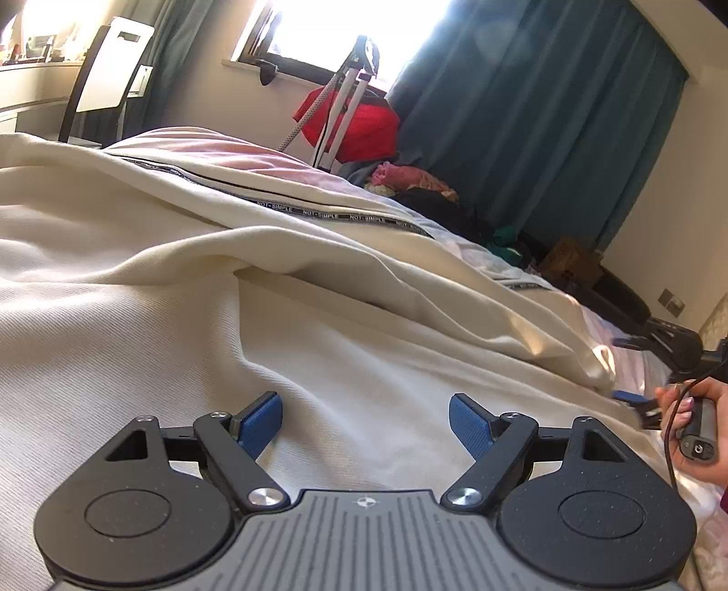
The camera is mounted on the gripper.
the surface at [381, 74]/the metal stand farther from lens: the surface at [381, 74]
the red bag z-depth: 1128 mm
